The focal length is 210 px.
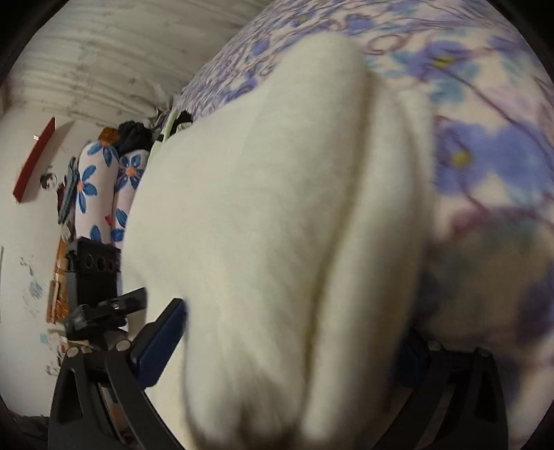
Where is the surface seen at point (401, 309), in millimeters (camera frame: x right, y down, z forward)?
(47, 27, 68)

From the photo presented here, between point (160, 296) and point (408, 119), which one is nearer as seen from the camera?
point (408, 119)

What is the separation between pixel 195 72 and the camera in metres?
0.983

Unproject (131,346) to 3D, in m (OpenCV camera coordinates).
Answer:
(-0.062, 0.045, 0.064)

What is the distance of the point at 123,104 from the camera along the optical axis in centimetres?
94.9

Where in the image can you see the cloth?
(263, 242)

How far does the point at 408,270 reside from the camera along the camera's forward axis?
2.75 inches

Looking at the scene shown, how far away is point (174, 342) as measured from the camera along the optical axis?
0.089 meters

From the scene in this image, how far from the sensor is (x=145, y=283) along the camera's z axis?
0.515 ft

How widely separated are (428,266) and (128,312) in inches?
8.58

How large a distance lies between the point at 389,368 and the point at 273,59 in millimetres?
354

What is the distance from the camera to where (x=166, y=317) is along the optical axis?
0.089m

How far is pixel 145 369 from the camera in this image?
6.0 cm

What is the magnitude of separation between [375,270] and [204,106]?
0.506m

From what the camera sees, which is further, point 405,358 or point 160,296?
point 160,296

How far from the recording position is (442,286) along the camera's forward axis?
0.064 m

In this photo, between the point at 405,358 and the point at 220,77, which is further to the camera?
the point at 220,77
